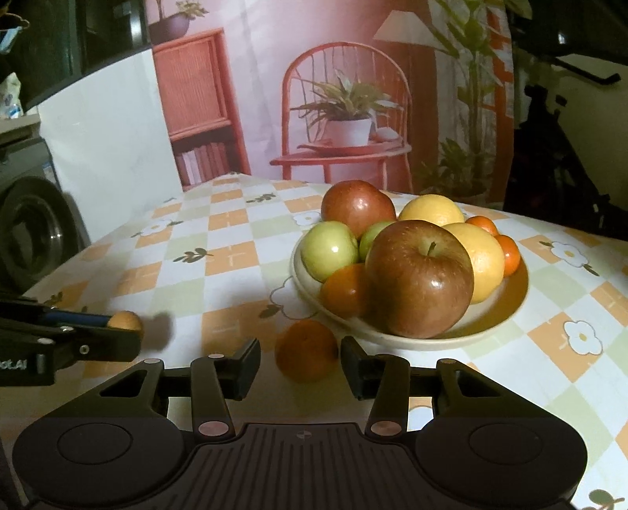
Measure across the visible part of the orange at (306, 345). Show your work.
True size ~ 3.7 cm
Edge pixels: (306, 319), (306, 382)
Apparent size = 382 - 319 = 63 px
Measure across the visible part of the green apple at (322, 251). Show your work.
True size ~ 4.4 cm
Edge pixels: (303, 263), (352, 234)
Apparent size = sqrt((352 - 303)**2 + (263 - 234)**2) = 57 px
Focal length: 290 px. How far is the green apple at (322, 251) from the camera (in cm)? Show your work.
Depth = focal length * true size / apparent size = 290 * 4.4 / 57 = 22.4 cm
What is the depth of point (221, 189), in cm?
52.2
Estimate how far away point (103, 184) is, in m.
1.008
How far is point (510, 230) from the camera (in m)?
0.289
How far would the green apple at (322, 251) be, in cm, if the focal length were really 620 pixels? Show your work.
Depth = focal length * true size / apparent size = 620 * 4.4 / 57 = 47.9 cm
